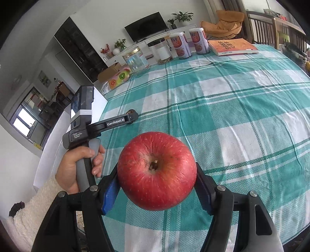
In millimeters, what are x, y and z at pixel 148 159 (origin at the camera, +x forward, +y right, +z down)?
(90, -6, 20)

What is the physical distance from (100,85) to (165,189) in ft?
10.814

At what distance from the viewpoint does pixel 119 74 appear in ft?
1.705

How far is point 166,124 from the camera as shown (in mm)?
267

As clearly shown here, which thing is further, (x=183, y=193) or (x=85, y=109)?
(x=85, y=109)

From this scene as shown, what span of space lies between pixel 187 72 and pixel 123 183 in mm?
392

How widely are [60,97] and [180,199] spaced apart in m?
4.609

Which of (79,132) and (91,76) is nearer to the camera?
(79,132)

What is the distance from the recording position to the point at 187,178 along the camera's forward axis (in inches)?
3.22

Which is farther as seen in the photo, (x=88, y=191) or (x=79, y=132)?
(x=79, y=132)

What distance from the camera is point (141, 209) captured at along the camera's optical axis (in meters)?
0.178

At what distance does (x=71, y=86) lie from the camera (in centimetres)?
317.2

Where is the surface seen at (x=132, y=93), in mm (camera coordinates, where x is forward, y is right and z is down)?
(428, -94, -152)

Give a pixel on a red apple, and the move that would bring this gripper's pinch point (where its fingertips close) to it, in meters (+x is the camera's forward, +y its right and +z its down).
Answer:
[157, 170], offset (-0.045, -0.001, -0.009)

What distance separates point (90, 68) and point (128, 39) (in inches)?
52.37

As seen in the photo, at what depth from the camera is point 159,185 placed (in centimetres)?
7.7

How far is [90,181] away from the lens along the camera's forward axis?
0.172m

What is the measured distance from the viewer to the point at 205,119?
0.232 meters

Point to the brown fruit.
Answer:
[131,111]
